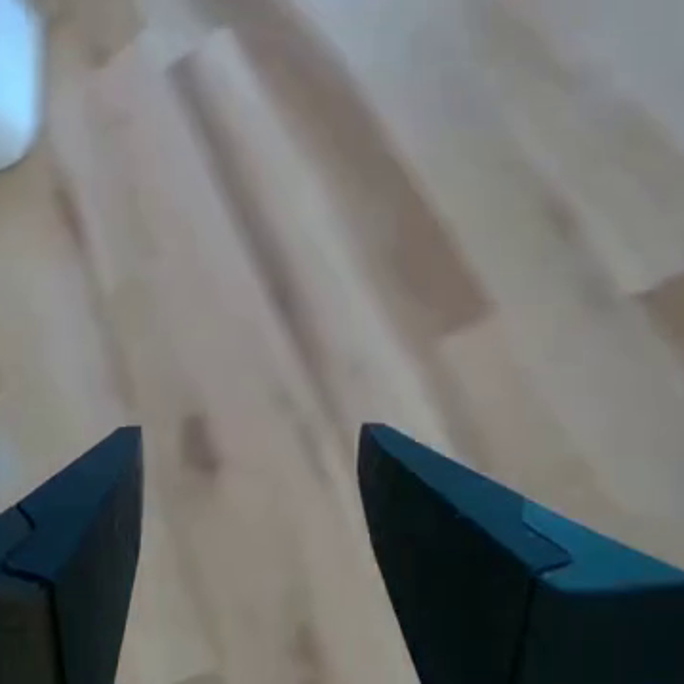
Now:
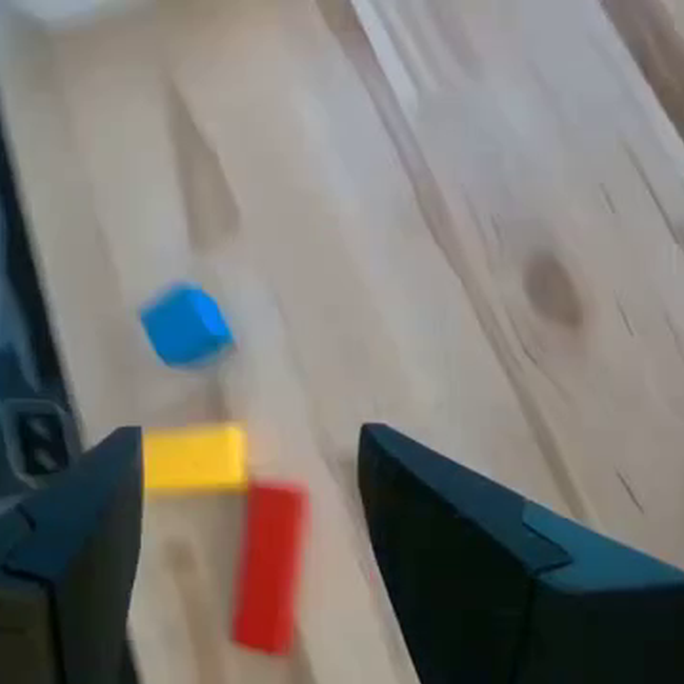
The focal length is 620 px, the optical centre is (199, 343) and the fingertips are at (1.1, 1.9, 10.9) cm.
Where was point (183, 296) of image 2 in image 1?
out of view
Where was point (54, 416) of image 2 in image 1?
out of view
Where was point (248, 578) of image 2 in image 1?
out of view
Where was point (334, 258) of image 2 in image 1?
[58, 415]
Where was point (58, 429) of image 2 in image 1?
out of view
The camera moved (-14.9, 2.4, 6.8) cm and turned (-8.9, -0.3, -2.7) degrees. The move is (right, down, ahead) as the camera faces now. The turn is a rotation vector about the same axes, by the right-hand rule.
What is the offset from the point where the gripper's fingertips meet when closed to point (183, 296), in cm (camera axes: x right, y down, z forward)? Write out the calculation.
Match in image 1: out of view, so can't triangulate
Depth by eye ≈ 30.7 cm
Right of the camera = (x - centre x) · depth / focal length = (183 - 199) · 30.7 / 620 = -0.8 cm
Down from the camera = (y - centre y) · depth / focal length = (296 - 343) · 30.7 / 620 = -2.3 cm
Offset = (right, down, depth) - fingertips = (-0.8, -2.3, 30.7) - (1.1, 1.9, 10.9) = (-1.9, -4.2, 19.8) cm
Between the fingers? no
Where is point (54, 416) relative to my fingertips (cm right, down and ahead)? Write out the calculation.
Match in image 1: out of view, so can't triangulate
Depth by eye ≈ 34.4 cm
Right of the camera = (x - centre x) · depth / focal length = (54 - 199) · 34.4 / 620 = -8.0 cm
Down from the camera = (y - centre y) · depth / focal length = (416 - 343) · 34.4 / 620 = 4.1 cm
Offset = (right, down, depth) - fingertips = (-8.0, 4.1, 34.4) - (1.1, 1.9, 10.9) = (-9.1, 2.2, 23.5) cm
Between the fingers? no
